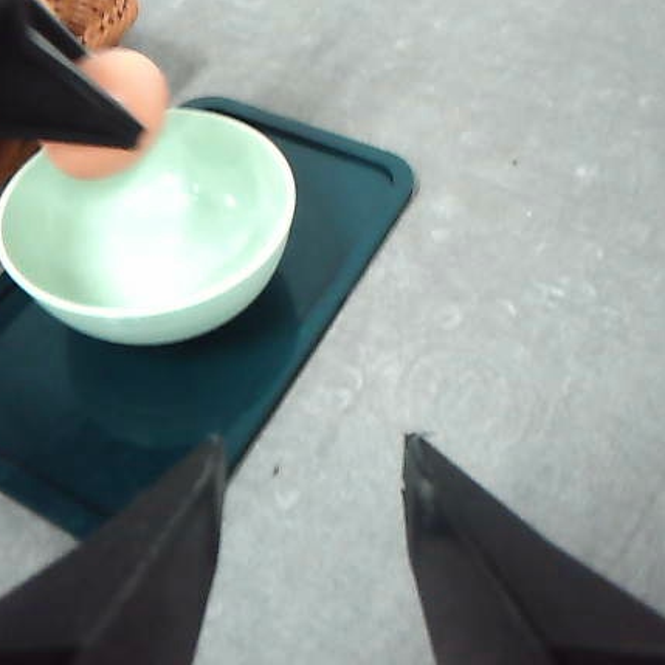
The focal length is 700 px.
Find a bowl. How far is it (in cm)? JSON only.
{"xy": [151, 239], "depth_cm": 36.4}
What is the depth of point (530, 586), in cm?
7.7
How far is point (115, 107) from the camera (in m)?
0.264
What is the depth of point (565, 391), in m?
0.325
